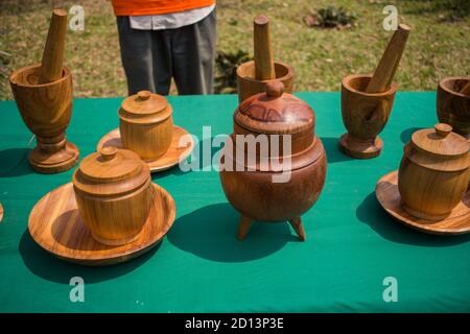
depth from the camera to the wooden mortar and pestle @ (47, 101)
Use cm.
130.2 cm
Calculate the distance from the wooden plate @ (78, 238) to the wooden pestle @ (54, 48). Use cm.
34.7 cm
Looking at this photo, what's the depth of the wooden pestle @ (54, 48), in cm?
128.5 cm
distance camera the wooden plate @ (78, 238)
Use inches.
47.0 in
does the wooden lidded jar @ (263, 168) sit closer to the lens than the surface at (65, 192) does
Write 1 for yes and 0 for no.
1
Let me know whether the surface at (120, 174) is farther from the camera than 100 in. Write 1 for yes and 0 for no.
0
